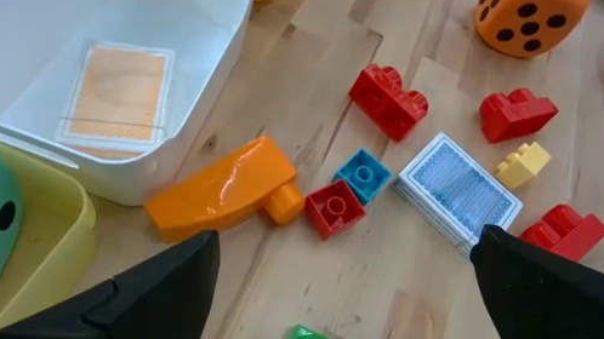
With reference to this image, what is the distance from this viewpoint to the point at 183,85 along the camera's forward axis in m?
0.311

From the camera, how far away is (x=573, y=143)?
0.388 m

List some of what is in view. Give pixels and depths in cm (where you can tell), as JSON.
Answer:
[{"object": "orange card", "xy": [119, 92], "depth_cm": 28.0}, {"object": "pale yellow tray", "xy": [53, 251]}]

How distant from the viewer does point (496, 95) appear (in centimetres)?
36.2

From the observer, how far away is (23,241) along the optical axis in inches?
9.57

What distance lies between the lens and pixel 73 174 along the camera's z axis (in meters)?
0.227

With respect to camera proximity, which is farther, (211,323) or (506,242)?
(211,323)

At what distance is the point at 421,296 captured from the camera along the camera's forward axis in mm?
283

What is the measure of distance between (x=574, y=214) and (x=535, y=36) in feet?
0.640

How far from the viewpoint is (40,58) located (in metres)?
0.290

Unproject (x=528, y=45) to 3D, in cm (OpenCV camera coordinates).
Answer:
(24.0, -13.2, 40.9)

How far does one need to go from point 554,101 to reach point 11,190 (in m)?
0.481

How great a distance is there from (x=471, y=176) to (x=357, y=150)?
0.313ft

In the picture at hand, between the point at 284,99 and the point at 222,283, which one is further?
the point at 284,99

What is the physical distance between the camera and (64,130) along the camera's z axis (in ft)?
0.857

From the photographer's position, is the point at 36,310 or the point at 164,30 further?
the point at 164,30

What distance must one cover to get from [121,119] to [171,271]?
221 mm

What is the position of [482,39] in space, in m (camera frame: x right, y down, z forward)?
(0.200, -0.144, 0.430)
